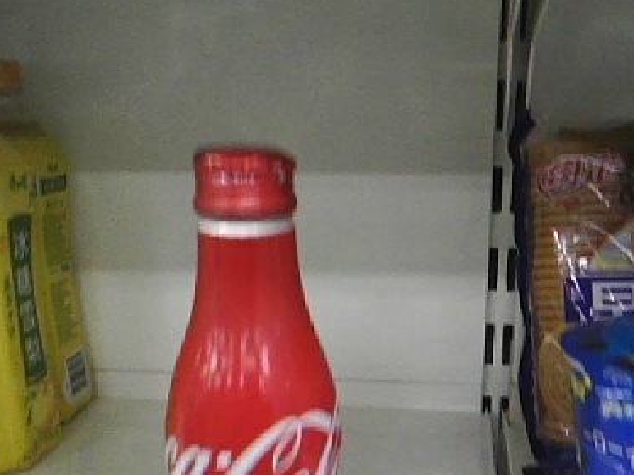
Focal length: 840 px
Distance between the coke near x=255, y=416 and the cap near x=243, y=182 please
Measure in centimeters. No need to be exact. approx. 6 centimeters
